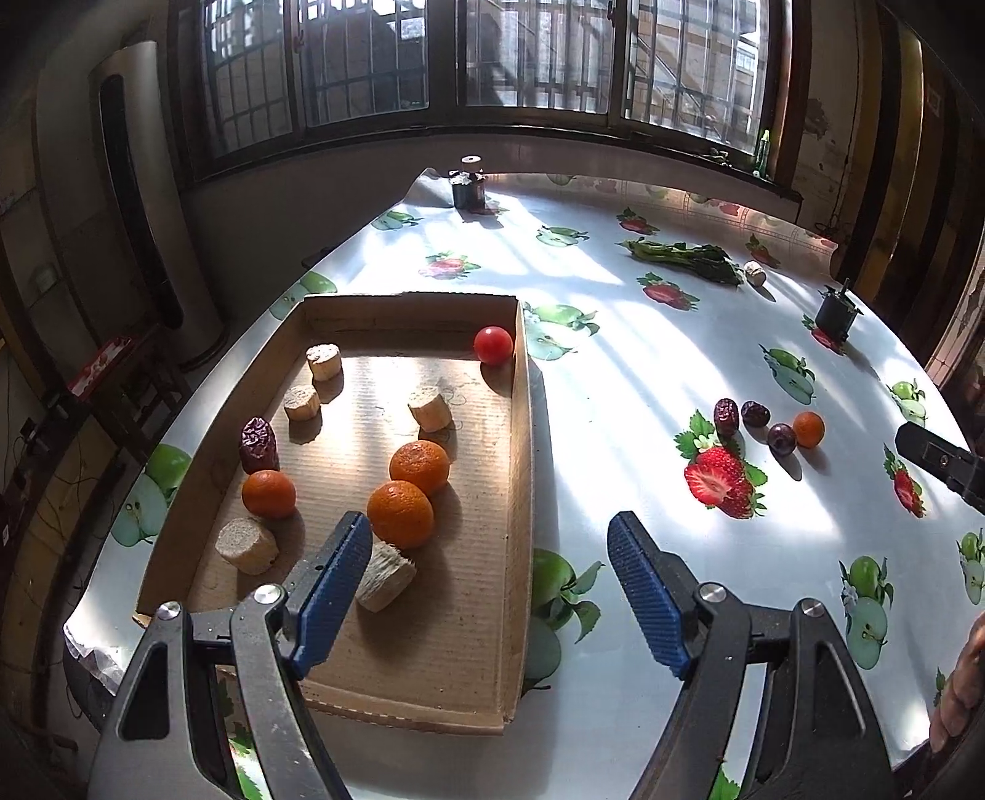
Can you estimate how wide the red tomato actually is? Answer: ~0.030 metres
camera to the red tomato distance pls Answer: ~0.283 metres
